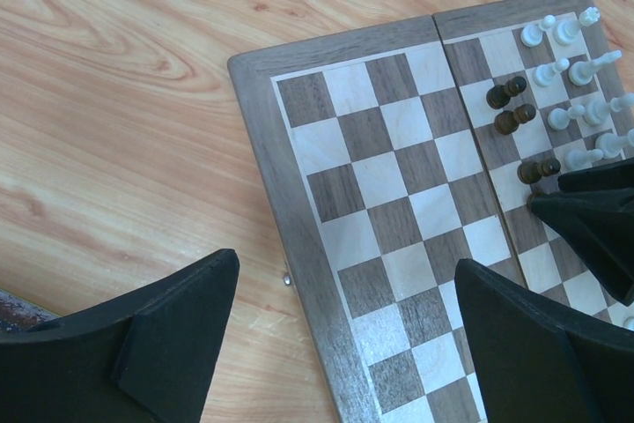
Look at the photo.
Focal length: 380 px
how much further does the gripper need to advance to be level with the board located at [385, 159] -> 10.4 centimetres
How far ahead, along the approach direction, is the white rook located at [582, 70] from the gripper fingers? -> 17.8 centimetres
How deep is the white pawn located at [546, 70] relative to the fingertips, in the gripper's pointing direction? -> 17.4 centimetres
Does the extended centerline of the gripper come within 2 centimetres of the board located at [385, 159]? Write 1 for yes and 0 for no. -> 0
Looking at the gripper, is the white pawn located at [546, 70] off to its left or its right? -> right
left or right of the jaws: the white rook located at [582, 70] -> right
